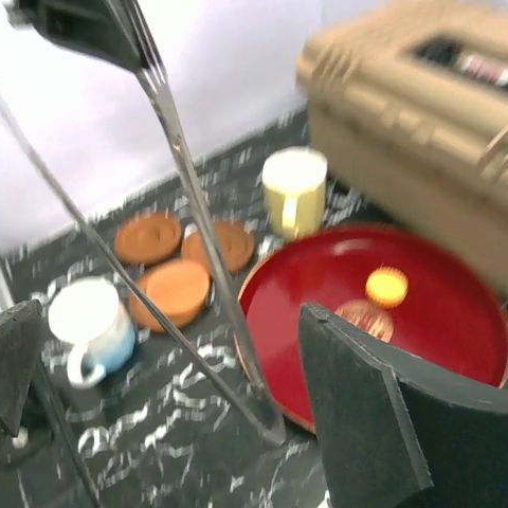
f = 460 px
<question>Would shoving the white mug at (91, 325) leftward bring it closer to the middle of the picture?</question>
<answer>no</answer>
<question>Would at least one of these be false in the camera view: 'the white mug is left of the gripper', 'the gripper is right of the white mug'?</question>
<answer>no</answer>
